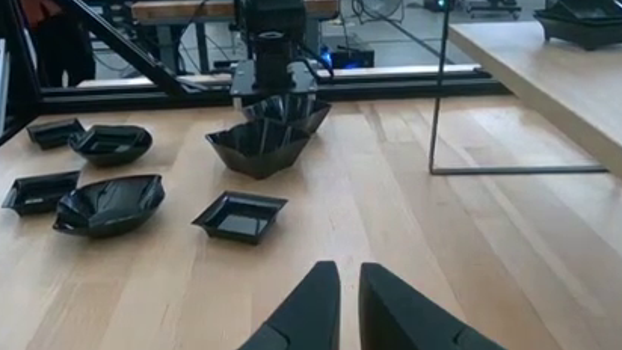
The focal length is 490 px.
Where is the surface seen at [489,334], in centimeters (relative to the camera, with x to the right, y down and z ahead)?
(11.3, 10.1, 30.6)

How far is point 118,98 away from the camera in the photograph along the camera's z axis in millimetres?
732

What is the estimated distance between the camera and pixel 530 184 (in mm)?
491

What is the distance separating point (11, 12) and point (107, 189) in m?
0.394

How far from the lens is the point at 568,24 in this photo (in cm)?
36.9

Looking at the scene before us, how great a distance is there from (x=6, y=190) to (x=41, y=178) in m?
0.050

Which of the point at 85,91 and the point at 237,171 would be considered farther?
the point at 85,91

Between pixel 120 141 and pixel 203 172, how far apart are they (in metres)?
0.122

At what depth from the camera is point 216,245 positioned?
399 millimetres

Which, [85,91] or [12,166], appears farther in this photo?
[85,91]

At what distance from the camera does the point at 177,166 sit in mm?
546

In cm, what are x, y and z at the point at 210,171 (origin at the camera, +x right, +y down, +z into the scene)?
(-10.9, -0.3, 53.6)

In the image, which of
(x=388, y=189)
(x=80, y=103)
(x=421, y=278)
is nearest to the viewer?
(x=421, y=278)

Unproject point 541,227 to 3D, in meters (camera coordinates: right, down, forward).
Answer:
(0.196, 0.045, 0.420)

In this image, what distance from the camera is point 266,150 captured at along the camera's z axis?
0.529 meters

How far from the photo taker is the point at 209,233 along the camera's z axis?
0.415 metres

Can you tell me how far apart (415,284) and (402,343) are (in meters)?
0.289

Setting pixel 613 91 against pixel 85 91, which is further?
pixel 85 91

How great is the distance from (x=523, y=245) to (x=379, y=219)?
0.386 feet

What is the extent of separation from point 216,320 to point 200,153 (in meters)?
0.298

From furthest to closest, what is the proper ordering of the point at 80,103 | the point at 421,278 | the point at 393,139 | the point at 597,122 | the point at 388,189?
the point at 80,103, the point at 393,139, the point at 388,189, the point at 421,278, the point at 597,122

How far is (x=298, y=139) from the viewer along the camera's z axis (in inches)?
21.37

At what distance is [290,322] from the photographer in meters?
0.075
